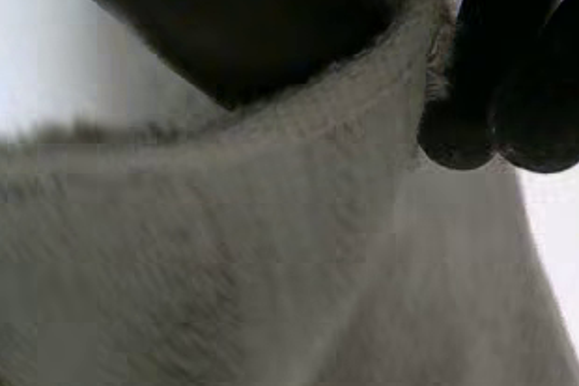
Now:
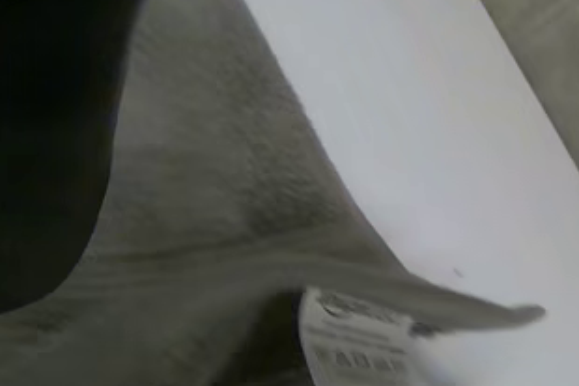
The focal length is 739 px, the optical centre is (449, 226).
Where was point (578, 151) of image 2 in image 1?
out of view
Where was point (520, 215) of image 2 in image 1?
out of view
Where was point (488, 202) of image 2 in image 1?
out of view
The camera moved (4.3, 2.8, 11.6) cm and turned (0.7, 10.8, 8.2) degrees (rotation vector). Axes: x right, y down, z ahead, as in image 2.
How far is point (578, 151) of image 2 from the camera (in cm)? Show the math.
Match in image 1: out of view, so can't triangulate
Estimated depth ≈ 61.4 cm
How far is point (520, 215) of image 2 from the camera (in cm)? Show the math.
Match in image 1: out of view, so can't triangulate
Estimated depth ≈ 49.4 cm
